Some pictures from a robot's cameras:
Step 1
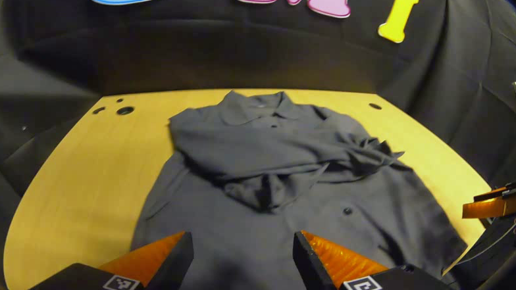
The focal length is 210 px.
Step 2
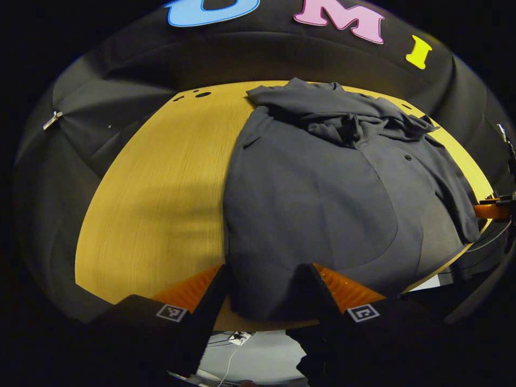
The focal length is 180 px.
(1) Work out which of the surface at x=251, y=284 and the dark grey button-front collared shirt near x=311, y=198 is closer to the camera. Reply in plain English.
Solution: The surface at x=251, y=284 is closer to the camera.
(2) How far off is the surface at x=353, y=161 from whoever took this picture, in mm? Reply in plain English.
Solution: Its depth is about 202 mm.
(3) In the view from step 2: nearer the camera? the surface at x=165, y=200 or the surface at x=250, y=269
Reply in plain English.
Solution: That would be the surface at x=250, y=269.
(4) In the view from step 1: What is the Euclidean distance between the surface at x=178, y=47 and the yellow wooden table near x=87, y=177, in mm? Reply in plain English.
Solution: I get 450 mm.
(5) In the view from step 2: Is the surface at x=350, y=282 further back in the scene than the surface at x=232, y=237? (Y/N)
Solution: N
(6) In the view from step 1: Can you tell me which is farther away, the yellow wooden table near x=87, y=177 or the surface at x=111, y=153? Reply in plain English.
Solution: The farther one is the surface at x=111, y=153.
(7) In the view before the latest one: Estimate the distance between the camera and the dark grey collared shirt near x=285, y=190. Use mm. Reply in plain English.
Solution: Roughly 275 mm.
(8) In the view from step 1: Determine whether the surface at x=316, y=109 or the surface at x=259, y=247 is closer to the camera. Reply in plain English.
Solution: The surface at x=259, y=247, I think.
